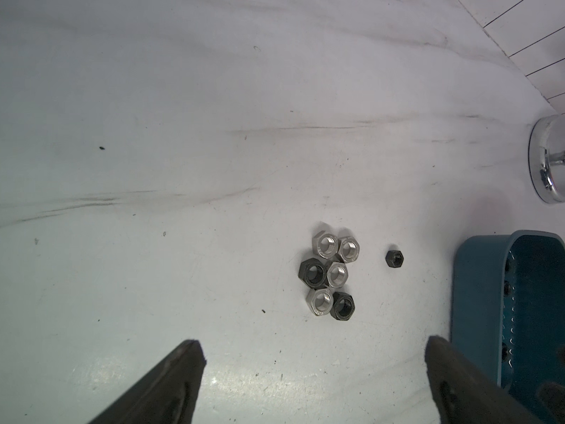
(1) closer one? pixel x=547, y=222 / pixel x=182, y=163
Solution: pixel x=182, y=163
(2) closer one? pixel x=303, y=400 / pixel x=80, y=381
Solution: pixel x=80, y=381
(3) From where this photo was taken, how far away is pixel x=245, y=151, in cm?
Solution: 21.3 centimeters
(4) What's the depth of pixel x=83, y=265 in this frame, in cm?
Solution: 17.5 centimeters
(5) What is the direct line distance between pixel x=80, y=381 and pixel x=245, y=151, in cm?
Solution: 19.3 centimeters
